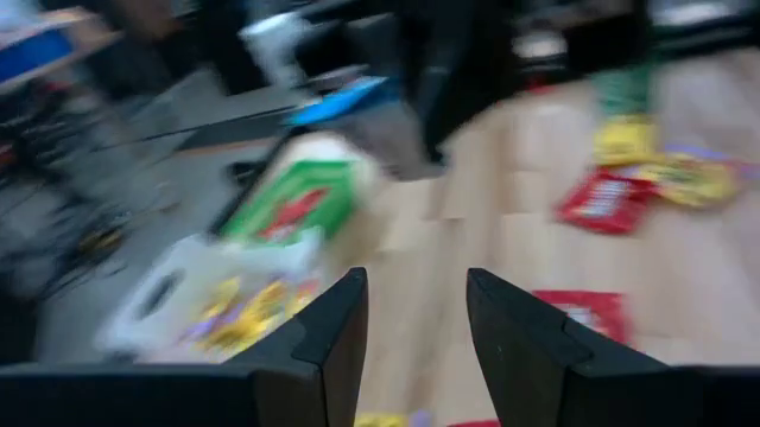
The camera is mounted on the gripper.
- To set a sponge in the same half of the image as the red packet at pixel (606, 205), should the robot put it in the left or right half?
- right
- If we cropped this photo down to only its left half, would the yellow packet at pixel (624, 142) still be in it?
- no
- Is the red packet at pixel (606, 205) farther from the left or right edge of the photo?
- left
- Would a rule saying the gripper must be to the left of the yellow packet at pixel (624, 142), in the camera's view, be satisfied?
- yes
